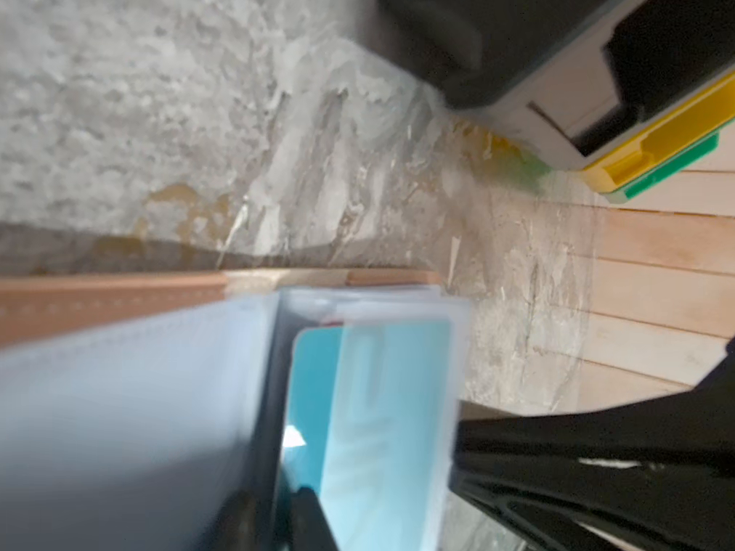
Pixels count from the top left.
Operator: depth of the point at (218, 438)
Robot: The point at (218, 438) sits about 0.082 m away.
Operator: How long would a straight line from the point at (345, 69) to the point at (218, 438) be?
Robot: Close to 0.078 m.
Operator: Tell me whether the point at (651, 345) is closer to the camera than the point at (70, 158). Write 1 for yes and 0 for no.
Robot: 0
Operator: Estimate how far from the lens the point at (401, 184) is.
Robot: Estimated at 0.144 m.
Operator: Say which is more distant from the camera: the point at (220, 494) or the point at (345, 69).
Robot: It would be the point at (345, 69).
Operator: Could you work out the distance between the point at (220, 494) and the point at (104, 115)?
Robot: approx 0.061 m
